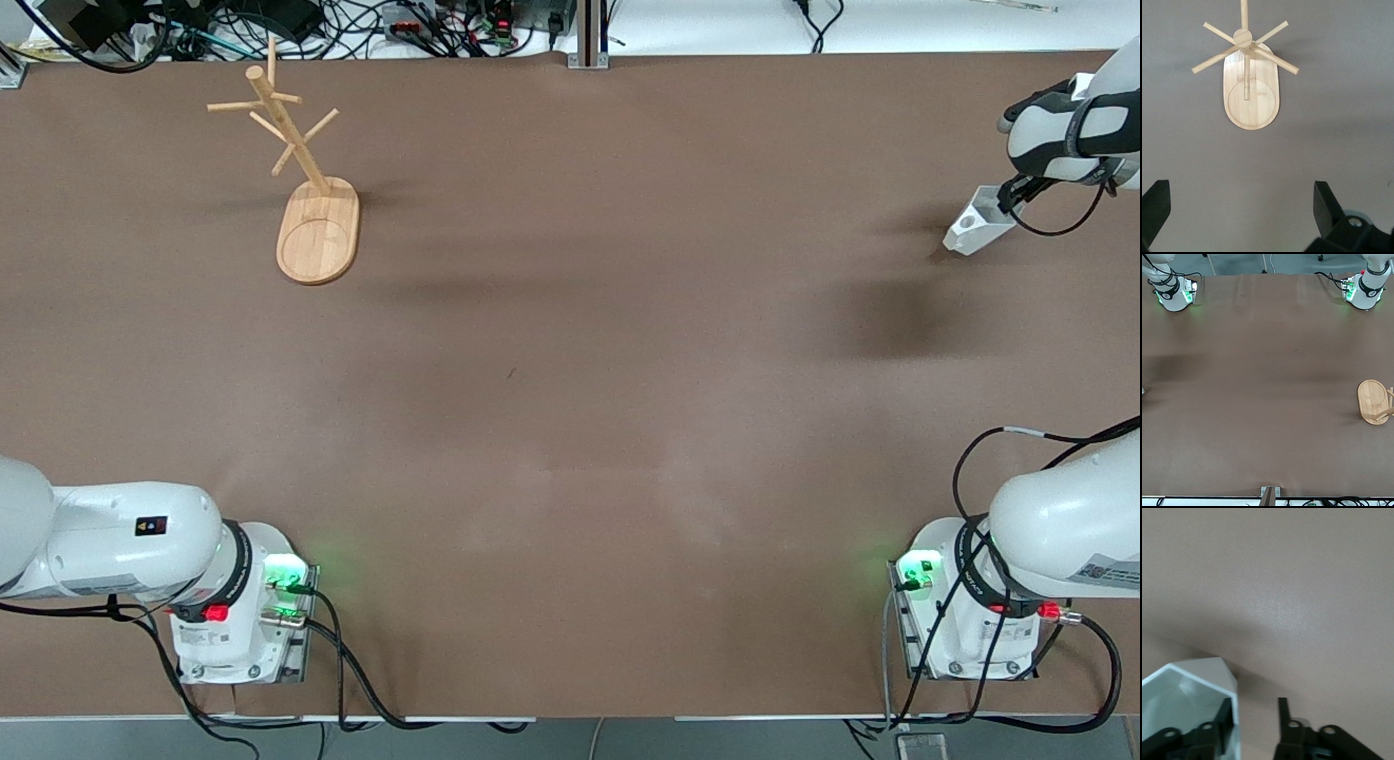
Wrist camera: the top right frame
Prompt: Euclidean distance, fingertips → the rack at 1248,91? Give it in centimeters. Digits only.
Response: 30.1

